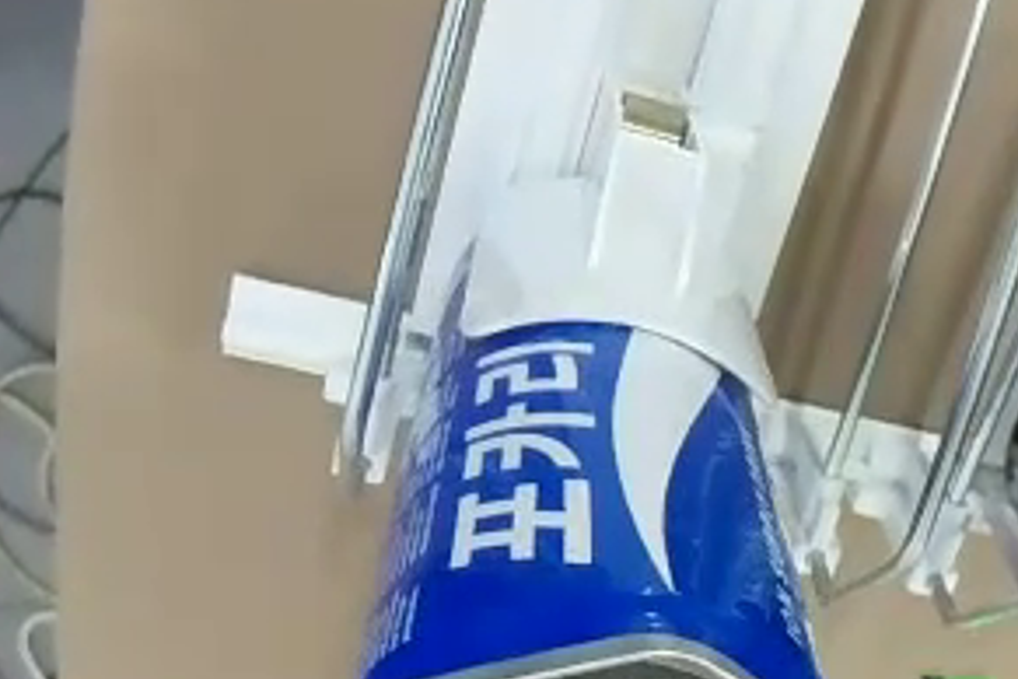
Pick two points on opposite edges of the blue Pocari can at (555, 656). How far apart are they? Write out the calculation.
Actual size ≈ 4.4 cm
Endpoints: (365, 656), (813, 656)
Size in the image = 813 - 365 = 448 px
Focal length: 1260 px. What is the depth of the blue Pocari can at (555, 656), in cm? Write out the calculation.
Depth = focal length · actual size / size in the image = 1260 · 4.4 / 448 = 12.4 cm
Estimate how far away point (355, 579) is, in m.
0.275
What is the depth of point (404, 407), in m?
0.244
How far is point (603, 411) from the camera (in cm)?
14.5
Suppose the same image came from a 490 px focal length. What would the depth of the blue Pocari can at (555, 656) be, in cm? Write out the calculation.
Depth = focal length · actual size / size in the image = 490 · 4.4 / 448 = 4.8 cm
